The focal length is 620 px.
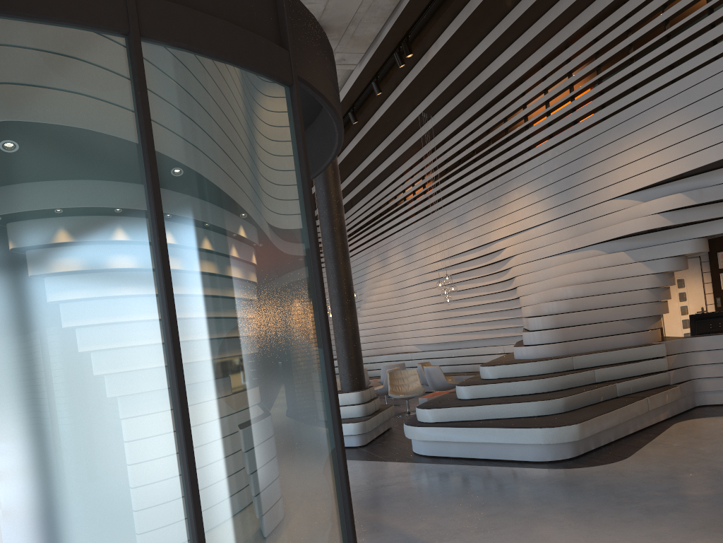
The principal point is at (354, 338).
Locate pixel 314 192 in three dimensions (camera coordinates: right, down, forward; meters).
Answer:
(-1.16, -4.25, 18.13)

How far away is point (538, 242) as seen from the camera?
10.0 metres

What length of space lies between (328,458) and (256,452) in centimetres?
34

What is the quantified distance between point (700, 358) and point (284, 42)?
773cm

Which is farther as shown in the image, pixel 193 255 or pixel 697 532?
pixel 697 532

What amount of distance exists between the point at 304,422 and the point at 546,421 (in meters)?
4.93

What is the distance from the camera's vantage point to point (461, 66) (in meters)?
10.3

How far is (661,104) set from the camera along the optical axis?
7382 mm

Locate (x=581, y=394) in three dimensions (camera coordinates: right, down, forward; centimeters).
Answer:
(254, 62, 696)

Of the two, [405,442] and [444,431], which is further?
[405,442]

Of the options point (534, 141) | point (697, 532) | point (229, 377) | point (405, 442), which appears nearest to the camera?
point (229, 377)

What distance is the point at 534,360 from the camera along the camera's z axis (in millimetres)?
7734

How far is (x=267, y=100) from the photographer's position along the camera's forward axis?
205 centimetres

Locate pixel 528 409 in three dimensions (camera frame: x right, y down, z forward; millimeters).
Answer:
(1894, 761, 6769)

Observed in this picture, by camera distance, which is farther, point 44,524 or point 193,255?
point 193,255

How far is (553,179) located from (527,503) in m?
6.08

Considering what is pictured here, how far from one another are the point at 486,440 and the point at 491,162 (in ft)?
20.6

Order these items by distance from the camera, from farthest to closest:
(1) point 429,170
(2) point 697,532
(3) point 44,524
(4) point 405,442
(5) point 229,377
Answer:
(1) point 429,170
(4) point 405,442
(2) point 697,532
(5) point 229,377
(3) point 44,524

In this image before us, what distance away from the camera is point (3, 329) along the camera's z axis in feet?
4.90

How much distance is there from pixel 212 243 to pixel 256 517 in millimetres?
817

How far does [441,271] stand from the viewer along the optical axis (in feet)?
44.7

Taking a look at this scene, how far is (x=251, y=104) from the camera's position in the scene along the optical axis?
198 centimetres

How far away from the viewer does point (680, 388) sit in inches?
310
